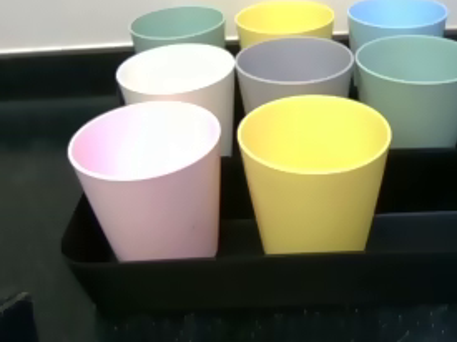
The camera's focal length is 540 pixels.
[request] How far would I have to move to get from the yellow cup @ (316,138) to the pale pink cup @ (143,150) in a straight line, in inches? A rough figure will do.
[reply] 4 inches
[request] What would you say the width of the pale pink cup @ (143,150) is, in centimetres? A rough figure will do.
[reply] 7 centimetres
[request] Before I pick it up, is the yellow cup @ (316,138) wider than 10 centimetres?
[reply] no
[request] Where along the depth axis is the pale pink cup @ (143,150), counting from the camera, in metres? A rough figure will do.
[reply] 0.30 metres
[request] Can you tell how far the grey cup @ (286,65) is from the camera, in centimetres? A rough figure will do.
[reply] 37 centimetres
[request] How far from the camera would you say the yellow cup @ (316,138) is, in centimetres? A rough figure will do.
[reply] 30 centimetres
